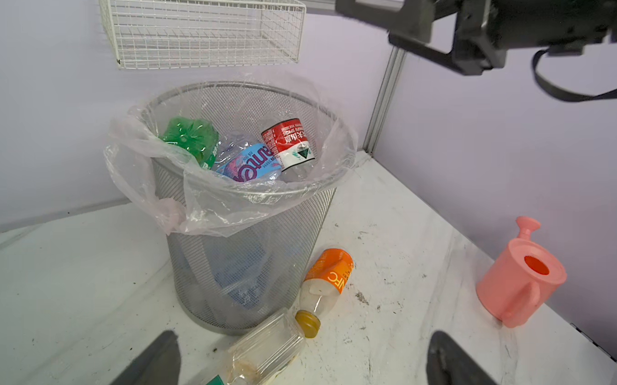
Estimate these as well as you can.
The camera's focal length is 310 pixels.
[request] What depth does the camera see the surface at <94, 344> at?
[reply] 43.3 cm
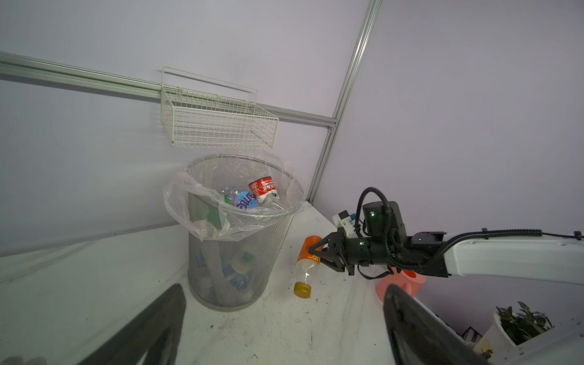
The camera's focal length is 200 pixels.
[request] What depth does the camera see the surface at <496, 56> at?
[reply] 55.2 cm
